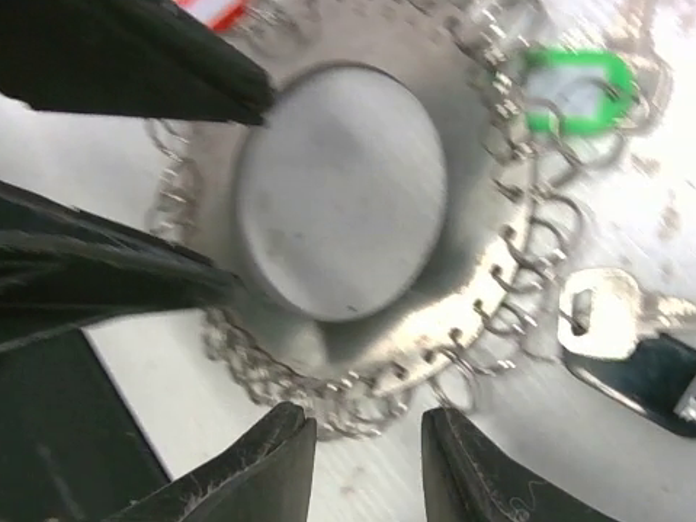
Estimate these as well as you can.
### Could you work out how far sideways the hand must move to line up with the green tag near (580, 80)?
60 mm right

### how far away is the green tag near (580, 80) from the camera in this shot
175 mm

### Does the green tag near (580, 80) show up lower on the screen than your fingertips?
no

